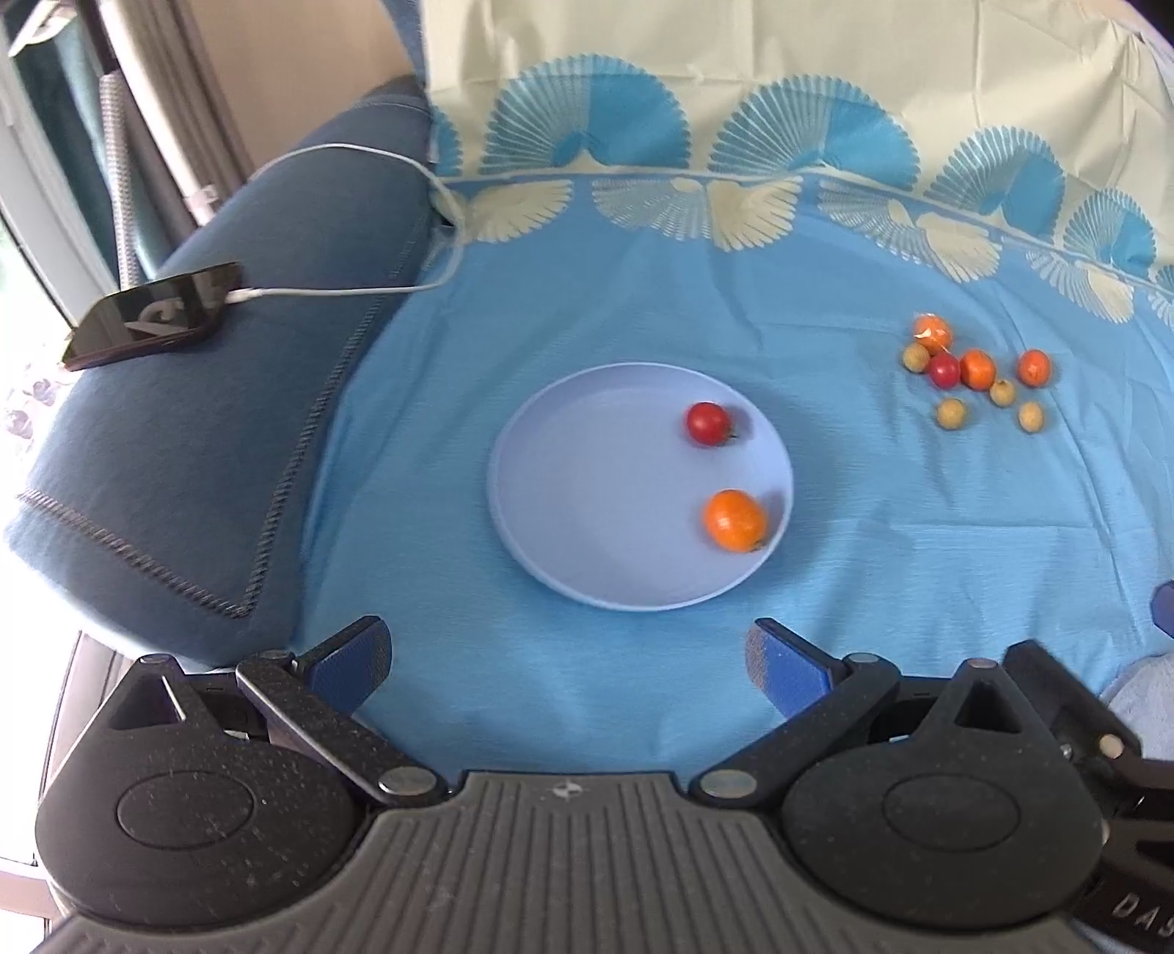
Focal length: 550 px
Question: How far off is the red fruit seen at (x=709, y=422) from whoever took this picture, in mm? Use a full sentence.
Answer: From the viewpoint of this photo, the red fruit seen at (x=709, y=422) is 364mm away.

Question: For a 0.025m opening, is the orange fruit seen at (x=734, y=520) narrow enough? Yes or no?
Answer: no

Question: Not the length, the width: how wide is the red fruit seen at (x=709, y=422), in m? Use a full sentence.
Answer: A grasp on the red fruit seen at (x=709, y=422) requires a jaw opening of about 0.034m.

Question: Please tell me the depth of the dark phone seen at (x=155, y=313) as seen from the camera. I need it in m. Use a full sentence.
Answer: The distance from the camera to the dark phone seen at (x=155, y=313) is 0.278m.

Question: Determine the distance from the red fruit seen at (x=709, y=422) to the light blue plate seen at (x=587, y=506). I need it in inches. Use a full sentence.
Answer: The distance from the red fruit seen at (x=709, y=422) to the light blue plate seen at (x=587, y=506) is 4.0in.

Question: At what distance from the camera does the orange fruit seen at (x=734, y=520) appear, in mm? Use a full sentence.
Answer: The camera is separated from the orange fruit seen at (x=734, y=520) by 315mm.

